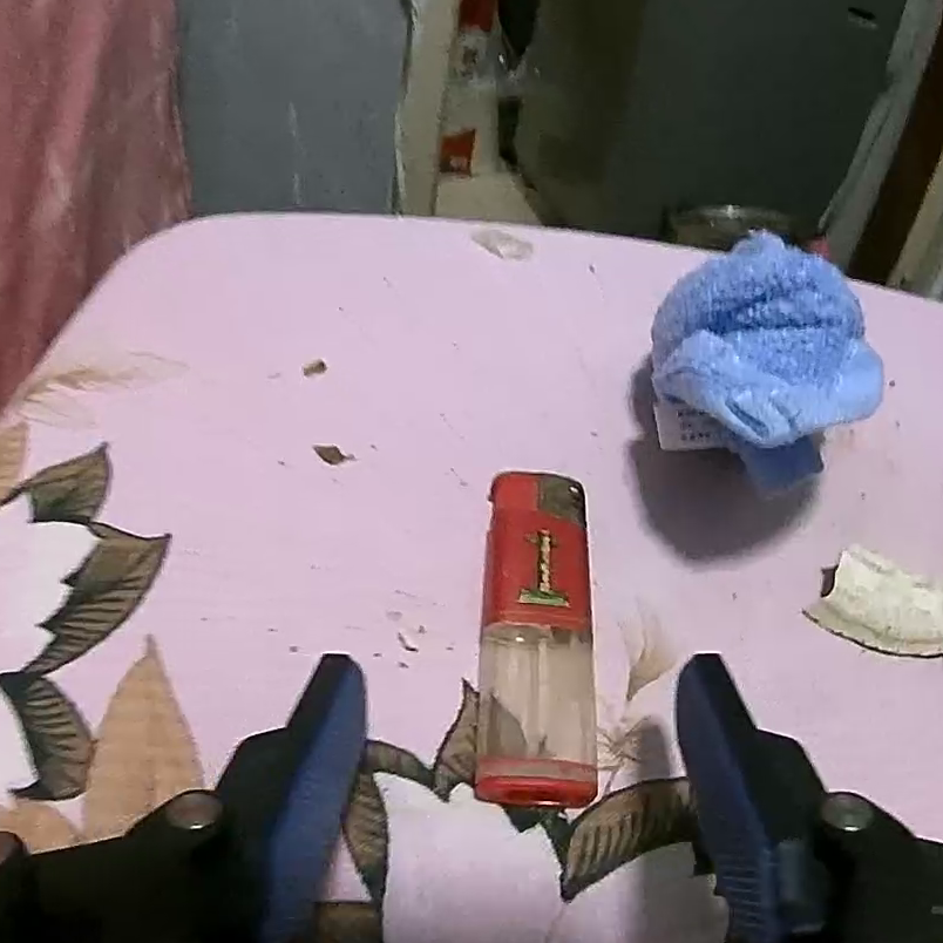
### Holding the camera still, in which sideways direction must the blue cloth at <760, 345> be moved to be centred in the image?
Left

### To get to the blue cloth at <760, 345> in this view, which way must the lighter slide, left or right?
Right

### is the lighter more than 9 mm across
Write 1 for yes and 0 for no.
1

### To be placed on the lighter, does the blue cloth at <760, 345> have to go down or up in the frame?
Down

